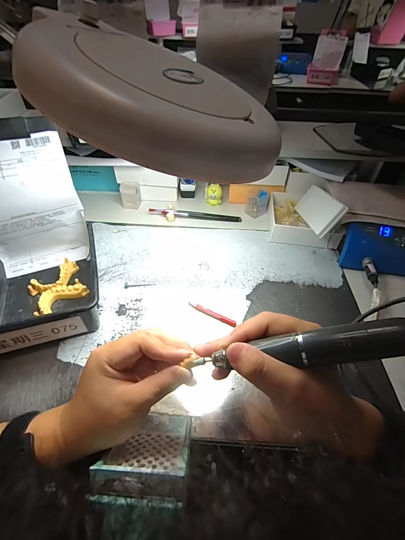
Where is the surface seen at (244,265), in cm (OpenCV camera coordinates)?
(7.3, -0.8, 47.3)

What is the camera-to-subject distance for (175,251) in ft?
1.61

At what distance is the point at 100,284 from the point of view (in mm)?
434

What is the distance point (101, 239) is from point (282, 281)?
13.44 inches

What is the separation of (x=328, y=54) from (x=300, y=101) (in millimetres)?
368

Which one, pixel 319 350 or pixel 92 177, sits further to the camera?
pixel 92 177

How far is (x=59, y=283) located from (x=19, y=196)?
13.4 centimetres

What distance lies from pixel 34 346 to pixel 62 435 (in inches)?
6.85

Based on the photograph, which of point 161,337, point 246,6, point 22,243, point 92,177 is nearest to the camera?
point 161,337

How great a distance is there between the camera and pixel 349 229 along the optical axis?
1.489 ft

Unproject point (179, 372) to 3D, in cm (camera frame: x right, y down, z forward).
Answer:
(-2.0, 8.9, 23.4)

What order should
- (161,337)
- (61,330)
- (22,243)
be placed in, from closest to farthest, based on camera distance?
(161,337) < (61,330) < (22,243)

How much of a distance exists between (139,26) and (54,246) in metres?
0.44

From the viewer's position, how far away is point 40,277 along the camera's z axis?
1.455 ft

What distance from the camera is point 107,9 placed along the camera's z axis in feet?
1.57

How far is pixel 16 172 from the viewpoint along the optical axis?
0.37 m

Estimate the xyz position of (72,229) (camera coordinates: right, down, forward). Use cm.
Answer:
(-21.3, -6.6, 44.2)

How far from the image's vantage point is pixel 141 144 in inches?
6.48

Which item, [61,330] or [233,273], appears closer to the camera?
[61,330]

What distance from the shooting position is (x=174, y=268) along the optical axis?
46.4 centimetres

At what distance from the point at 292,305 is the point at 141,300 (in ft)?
0.76

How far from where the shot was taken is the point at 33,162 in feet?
1.24

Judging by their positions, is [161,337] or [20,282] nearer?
[161,337]
